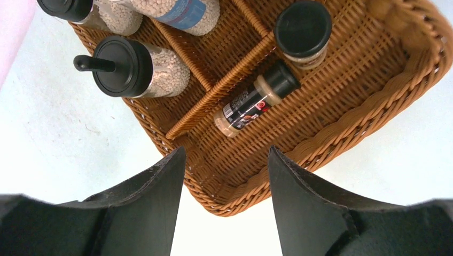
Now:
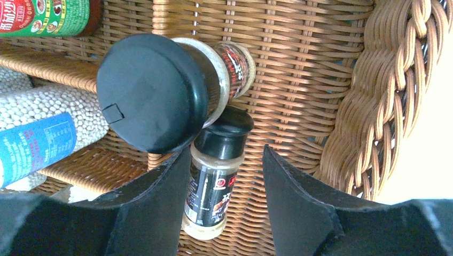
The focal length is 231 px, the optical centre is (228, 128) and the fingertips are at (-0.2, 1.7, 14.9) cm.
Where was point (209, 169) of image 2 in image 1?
[261, 91]
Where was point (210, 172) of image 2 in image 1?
[260, 93]
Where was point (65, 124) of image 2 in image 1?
[201, 10]
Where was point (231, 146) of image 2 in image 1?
[283, 87]
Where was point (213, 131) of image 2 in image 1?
[282, 72]
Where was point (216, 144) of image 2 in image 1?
[278, 81]
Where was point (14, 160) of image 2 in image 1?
[173, 12]
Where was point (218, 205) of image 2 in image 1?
[247, 117]
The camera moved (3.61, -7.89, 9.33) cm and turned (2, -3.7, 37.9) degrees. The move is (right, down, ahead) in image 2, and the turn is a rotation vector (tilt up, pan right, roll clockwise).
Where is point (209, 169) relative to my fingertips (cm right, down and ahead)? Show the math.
In image 1: (261, 91)
Lens distortion: small
With the camera's turn undone = (261, 91) rotated by (-2, 3.7, -37.9) degrees = (248, 81)
Parallax in y = 81 - 169 = -88 px
Pixels from centre = 81 - 128 = -47 px
Depth = (focal length · move down - pixels from centre · move ahead) / parallax = (231 · (-7.89) - (-47) · 9.33) / (-88) = (-1822.59 - (-438.51)) / (-88) = -1384.08 / (-88) = 15.7 cm
Right of the camera = (x - centre x) · depth / focal length = (209 - 228) · 15.7 / 231 = -1.3 cm
Down from the camera = (y - centre y) · depth / focal length = (169 - 128) · 15.7 / 231 = 2.8 cm
From the fingertips = (right, down, depth) - fingertips = (-1.3, 2.8, 15.7) - (-0.2, 1.7, 14.9) = (-1.1, 1.1, 0.8) cm
Between the fingers? maybe
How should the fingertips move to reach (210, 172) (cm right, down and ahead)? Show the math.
In image 1: (260, 93)
Lens distortion: small
With the camera's turn undone = (260, 93) rotated by (-2, 3.7, -37.9) degrees = (248, 83)
Parallax in y = 83 - 172 = -89 px
Pixels from centre = 83 - 128 = -45 px
Depth = (focal length · move down - pixels from centre · move ahead) / parallax = (231 · (-7.89) - (-45) · 9.33) / (-89) = (-1822.59 - (-419.85)) / (-89) = -1402.74 / (-89) = 15.8 cm
Right of the camera = (x - centre x) · depth / focal length = (210 - 228) · 15.8 / 231 = -1.2 cm
Down from the camera = (y - centre y) · depth / focal length = (172 - 128) · 15.8 / 231 = 3.0 cm
From the fingertips = (right, down, depth) - fingertips = (-1.2, 3.0, 15.8) - (-0.2, 1.7, 14.9) = (-1.0, 1.3, 0.9) cm
Between the fingers? maybe
